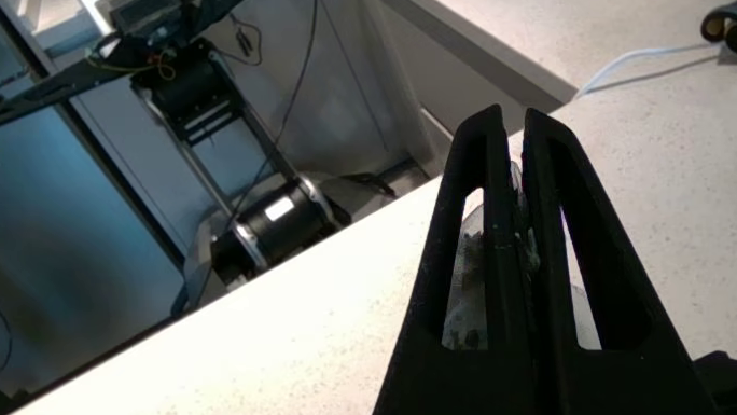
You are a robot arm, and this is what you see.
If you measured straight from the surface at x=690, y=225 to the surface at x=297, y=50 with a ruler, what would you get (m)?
1.305 m

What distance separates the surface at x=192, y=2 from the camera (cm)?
136.2 cm

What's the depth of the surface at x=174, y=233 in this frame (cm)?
194.5 cm

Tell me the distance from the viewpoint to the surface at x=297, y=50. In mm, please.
1699 mm

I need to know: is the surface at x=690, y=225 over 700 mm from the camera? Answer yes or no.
no

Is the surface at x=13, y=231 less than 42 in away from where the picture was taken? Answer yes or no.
no

